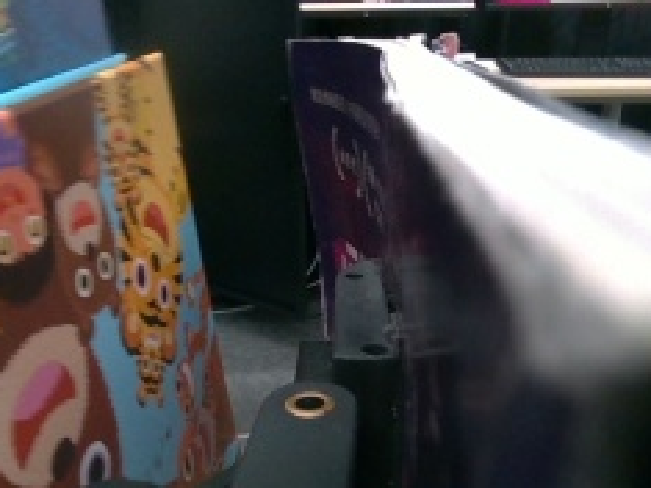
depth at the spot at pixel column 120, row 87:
14 centimetres
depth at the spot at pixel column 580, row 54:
176 centimetres
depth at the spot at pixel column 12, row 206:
9 centimetres
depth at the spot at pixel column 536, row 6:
156 centimetres
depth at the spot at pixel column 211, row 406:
19 centimetres
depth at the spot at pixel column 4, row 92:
11 centimetres
